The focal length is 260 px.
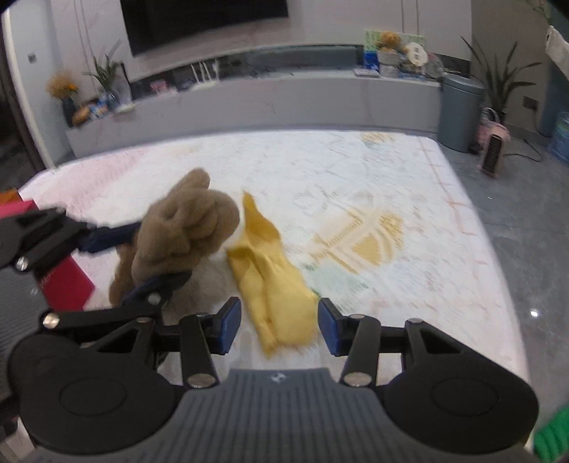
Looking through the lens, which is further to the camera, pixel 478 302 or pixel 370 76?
pixel 370 76

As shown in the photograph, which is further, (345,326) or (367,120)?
(367,120)

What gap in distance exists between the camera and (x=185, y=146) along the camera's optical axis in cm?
42.4

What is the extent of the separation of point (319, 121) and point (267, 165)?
123.5cm

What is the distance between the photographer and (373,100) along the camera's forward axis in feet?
4.07

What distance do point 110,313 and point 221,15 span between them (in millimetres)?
1713

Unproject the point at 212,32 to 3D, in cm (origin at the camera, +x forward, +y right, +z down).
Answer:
(127.1, -43.0, -130.4)

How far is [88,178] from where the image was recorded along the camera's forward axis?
1.389 ft

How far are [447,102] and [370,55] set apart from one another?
53.2 cm

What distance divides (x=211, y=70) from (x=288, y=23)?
58.7 centimetres

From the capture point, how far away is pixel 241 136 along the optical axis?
0.42m

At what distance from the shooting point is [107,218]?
0.30 meters

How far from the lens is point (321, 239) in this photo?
9.04 inches

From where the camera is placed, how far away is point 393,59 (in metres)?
1.13

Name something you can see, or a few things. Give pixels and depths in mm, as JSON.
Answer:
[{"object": "small pink heater", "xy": [494, 153], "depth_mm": 830}, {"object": "pink box", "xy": [68, 281], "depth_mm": 189}, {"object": "grey bin", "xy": [461, 110], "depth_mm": 969}, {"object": "yellow cloth", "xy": [274, 285], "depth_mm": 184}, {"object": "long grey shelf", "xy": [285, 103], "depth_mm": 1369}, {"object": "white bed cover", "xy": [373, 185], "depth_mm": 278}]

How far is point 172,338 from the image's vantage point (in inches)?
3.13

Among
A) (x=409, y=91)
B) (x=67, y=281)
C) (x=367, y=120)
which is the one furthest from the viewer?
(x=367, y=120)

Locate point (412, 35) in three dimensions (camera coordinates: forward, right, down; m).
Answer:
(1.058, 0.759, -1.172)
